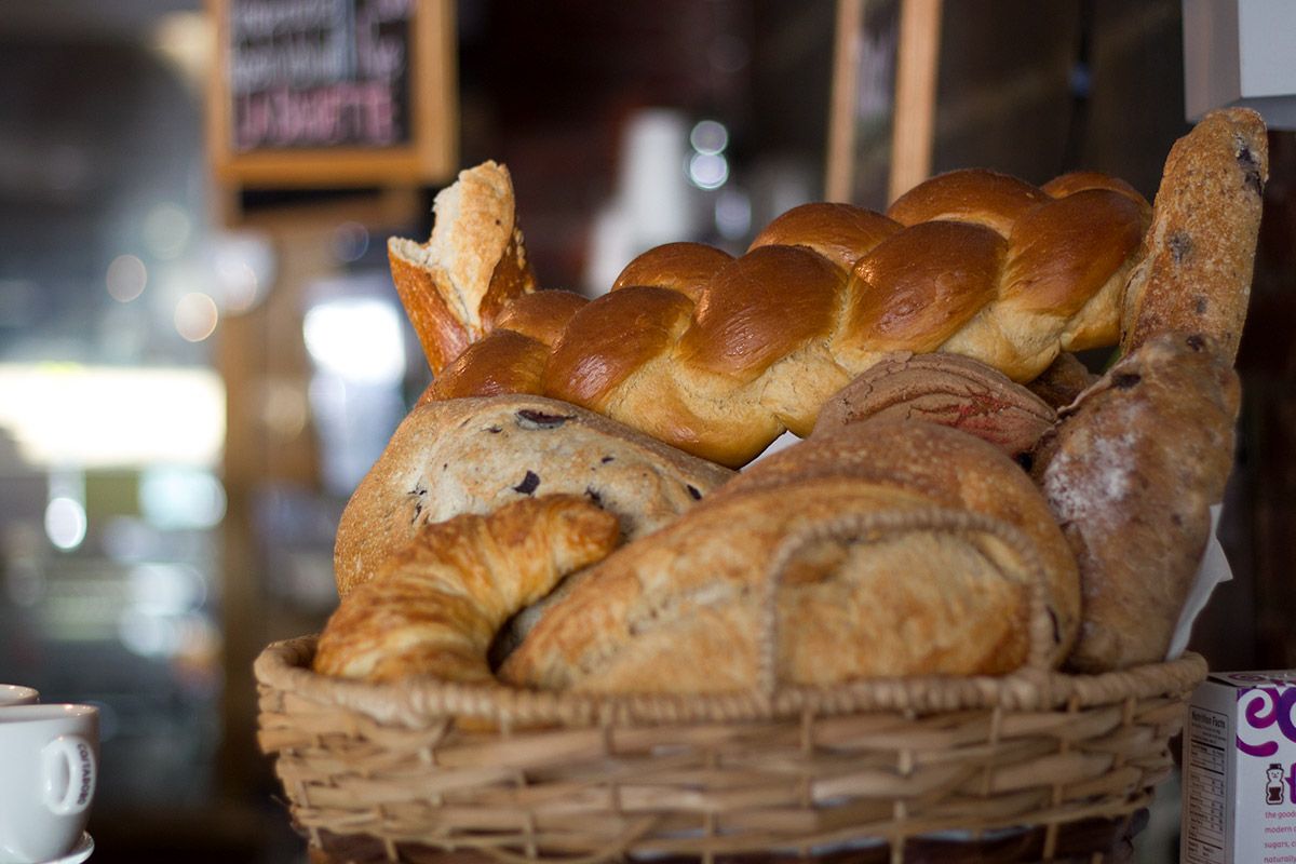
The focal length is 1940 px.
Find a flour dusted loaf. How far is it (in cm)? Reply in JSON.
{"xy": [827, 584], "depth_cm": 79.9}
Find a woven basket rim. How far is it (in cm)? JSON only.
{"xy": [719, 705], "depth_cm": 75.4}
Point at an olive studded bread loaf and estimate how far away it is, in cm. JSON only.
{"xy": [508, 469], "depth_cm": 96.3}
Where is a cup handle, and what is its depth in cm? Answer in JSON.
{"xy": [69, 774], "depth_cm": 89.1}
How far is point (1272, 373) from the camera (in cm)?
123.8
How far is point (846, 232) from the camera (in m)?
1.064
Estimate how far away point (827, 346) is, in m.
1.039
